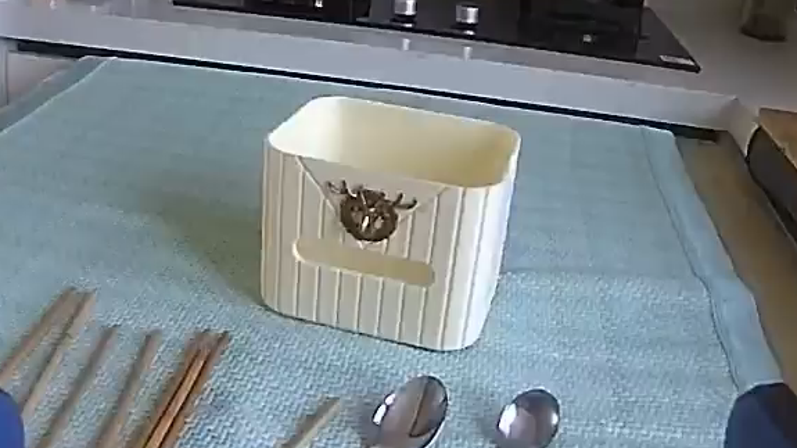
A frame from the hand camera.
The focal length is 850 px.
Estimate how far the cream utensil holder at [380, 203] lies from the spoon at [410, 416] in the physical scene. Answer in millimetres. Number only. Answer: 138
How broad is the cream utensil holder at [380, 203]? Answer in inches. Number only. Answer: 6.4
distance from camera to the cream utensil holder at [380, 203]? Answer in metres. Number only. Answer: 0.539
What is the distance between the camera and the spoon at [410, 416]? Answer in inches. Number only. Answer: 18.5
